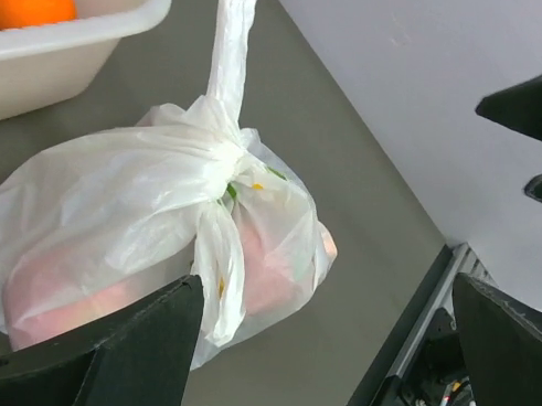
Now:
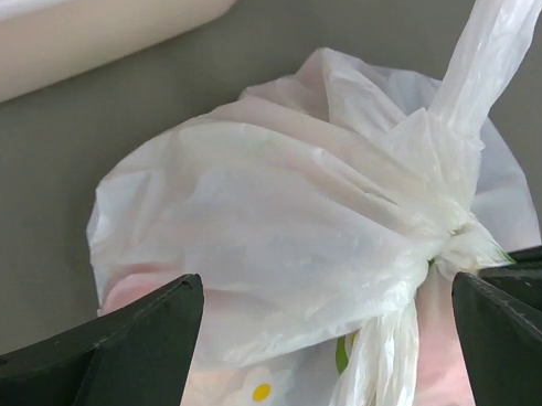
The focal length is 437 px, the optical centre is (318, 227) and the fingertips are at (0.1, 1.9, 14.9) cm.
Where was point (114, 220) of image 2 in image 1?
out of view
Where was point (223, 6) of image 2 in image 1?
[80, 88]
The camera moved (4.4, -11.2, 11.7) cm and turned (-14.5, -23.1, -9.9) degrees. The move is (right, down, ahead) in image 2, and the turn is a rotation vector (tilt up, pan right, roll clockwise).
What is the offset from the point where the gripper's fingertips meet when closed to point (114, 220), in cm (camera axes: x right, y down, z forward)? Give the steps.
In image 1: out of view, so can't triangulate
Depth ≈ 24.7 cm
Right of the camera = (x - centre x) · depth / focal length = (114 - 318) · 24.7 / 437 = -11.5 cm
Down from the camera = (y - centre y) · depth / focal length = (220 - 227) · 24.7 / 437 = -0.4 cm
Offset = (right, down, depth) - fingertips = (-11.5, -0.4, 24.7) - (0.1, 1.9, 14.9) = (-11.6, -2.3, 9.8) cm
Between the fingers? no
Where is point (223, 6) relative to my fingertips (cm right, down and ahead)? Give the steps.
In image 1: (80, 88)
Lens distortion: small
With the camera's turn undone = (80, 88) rotated by (14.5, 23.1, 9.9) degrees = (297, -48)
Parallax in x = 297 - 223 = 74 px
Pixels from centre = 297 - 318 = -21 px
Depth = (focal length · move right - pixels from centre · move ahead) / parallax = (437 · 4.4 - (-21) · 11.7) / 74 = (1922.8 - (-245.7)) / 74 = 2168.5 / 74 = 29.3 cm
Right of the camera ≈ -6.4 cm
Down from the camera ≈ -15.0 cm
Offset = (right, down, depth) - fingertips = (-6.4, -15.0, 29.3) - (0.1, 1.9, 14.9) = (-6.5, -16.9, 14.4) cm
Between the fingers? no
